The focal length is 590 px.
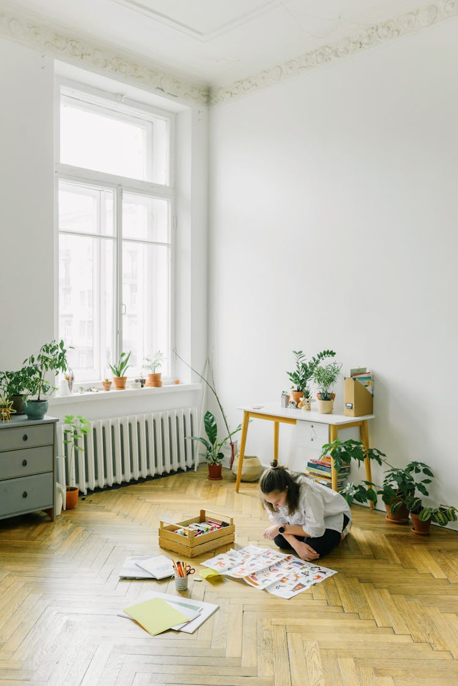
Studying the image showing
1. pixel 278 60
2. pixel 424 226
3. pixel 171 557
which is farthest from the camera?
pixel 278 60

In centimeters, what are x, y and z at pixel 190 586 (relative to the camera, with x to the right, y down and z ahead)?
(-20, 125, 304)

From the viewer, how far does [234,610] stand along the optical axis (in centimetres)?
278

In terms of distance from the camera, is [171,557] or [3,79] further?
[3,79]

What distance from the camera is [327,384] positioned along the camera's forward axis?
4.40 metres

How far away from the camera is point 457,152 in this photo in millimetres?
3844

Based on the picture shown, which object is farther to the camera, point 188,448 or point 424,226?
point 188,448

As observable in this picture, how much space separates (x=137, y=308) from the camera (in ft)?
17.9

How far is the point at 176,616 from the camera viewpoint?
2.70 meters

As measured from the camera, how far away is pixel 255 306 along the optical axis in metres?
5.21

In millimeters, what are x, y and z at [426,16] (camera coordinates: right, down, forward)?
(1322, -2184, 3965)

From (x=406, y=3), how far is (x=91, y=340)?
3464mm

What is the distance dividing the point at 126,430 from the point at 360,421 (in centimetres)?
194

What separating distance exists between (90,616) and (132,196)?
370 centimetres

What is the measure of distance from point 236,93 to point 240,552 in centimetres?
394

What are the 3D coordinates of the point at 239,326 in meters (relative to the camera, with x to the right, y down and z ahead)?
(0.10, -0.15, 5.37)

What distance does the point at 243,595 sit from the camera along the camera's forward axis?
9.63 ft

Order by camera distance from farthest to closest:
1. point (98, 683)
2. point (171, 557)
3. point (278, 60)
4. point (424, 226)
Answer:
point (278, 60), point (424, 226), point (171, 557), point (98, 683)

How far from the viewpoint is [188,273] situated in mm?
5523

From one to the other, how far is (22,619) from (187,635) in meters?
0.77

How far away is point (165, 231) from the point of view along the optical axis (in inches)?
221

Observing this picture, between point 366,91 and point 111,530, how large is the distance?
3562 mm

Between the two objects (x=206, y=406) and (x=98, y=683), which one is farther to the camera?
(x=206, y=406)
